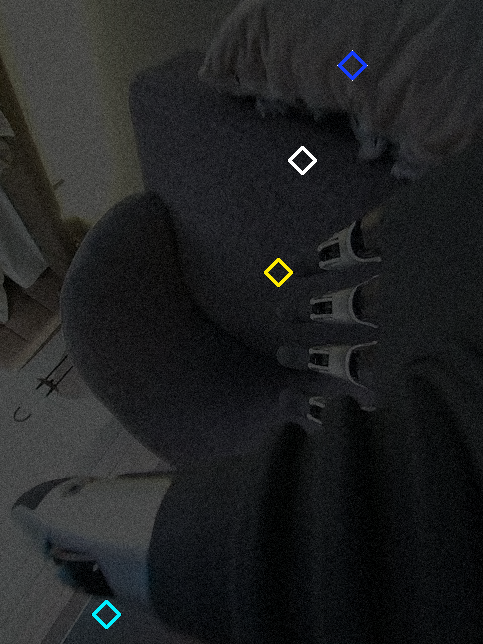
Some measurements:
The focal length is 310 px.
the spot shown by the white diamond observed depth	17 in
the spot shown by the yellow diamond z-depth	22 in
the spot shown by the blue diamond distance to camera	14 in
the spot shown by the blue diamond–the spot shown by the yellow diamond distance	11 in
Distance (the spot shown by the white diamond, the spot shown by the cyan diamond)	45 in
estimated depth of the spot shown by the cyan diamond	34 in
